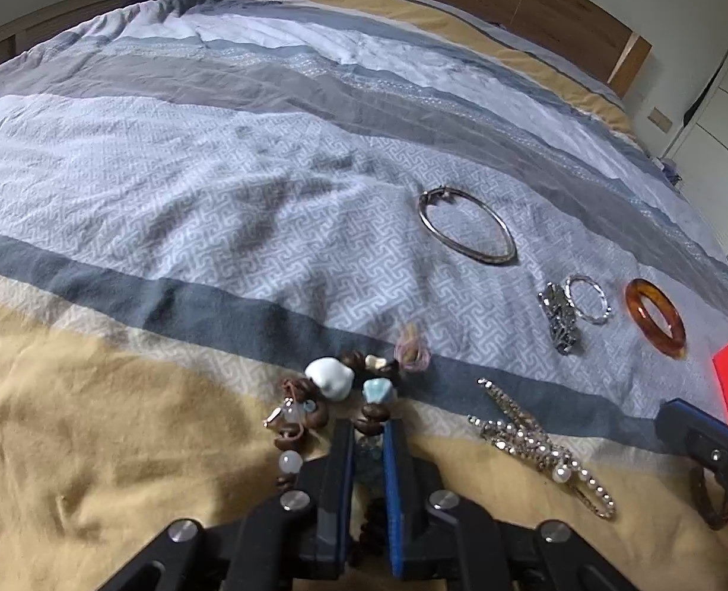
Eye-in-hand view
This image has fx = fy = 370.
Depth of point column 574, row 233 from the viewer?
Roughly 10.1 inches from the viewpoint.
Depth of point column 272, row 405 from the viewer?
Roughly 4.6 inches from the viewpoint.
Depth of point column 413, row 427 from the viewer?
Roughly 4.9 inches from the viewpoint.
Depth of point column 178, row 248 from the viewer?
Roughly 5.7 inches from the viewpoint.
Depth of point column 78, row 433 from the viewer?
Roughly 3.4 inches from the viewpoint.
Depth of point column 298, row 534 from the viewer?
Roughly 2.6 inches from the viewpoint.
